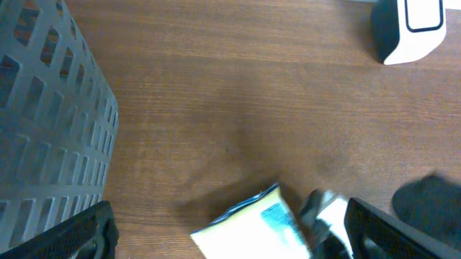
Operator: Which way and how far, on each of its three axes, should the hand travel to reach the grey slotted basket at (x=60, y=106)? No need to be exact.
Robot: 0.14 m left, then 0.01 m up, then 0.11 m forward
